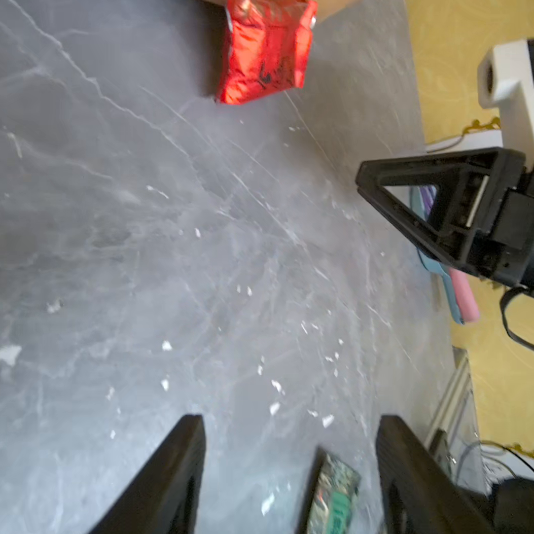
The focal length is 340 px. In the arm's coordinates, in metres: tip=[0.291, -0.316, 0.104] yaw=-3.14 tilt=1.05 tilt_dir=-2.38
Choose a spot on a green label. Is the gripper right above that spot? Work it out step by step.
Green label: at (335, 531)
Going straight down, the gripper lands at: (118, 384)
Offset right in the picture ≈ 0.173 m
Offset up in the picture ≈ -0.127 m
Picture right, in the arm's axes = (cos(yaw), sin(yaw)) = (cos(-3.14), sin(-3.14)) = (-1.000, -0.002)
Picture up, in the arm's axes = (-sin(yaw), cos(yaw)) = (0.002, -1.000)
Move = offset right · picture right + offset up · picture up = 0.173 · (-1.000, -0.002) + (-0.127) · (0.002, -1.000) = (-0.173, 0.127) m
Target = tip + move = (0.291, -0.316) + (-0.173, 0.127) = (0.118, -0.189) m
Distance to move = √((-0.173)² + 0.127²) = 0.215 m
Lined up (within 0.02 m)? 0.215 ≥ 0.02, so no
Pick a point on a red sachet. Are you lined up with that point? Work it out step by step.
Red sachet: at (271, 24)
Going straight down, the gripper lands at: (118, 384)
Offset right in the picture ≈ 0.053 m
Offset up in the picture ≈ 0.187 m
Picture right, in the arm's axes = (cos(yaw), sin(yaw)) = (cos(-3.14), sin(-3.14)) = (-1.000, -0.002)
Picture up, in the arm's axes = (-sin(yaw), cos(yaw)) = (0.002, -1.000)
Move = offset right · picture right + offset up · picture up = 0.053 · (-1.000, -0.002) + 0.187 · (0.002, -1.000) = (-0.053, -0.187) m
Target = tip + move = (0.291, -0.316) + (-0.053, -0.187) = (0.238, -0.503) m
Distance to move = √((-0.053)² + (-0.187)²) = 0.194 m
Lined up (within 0.02 m)? 0.194 ≥ 0.02, so no
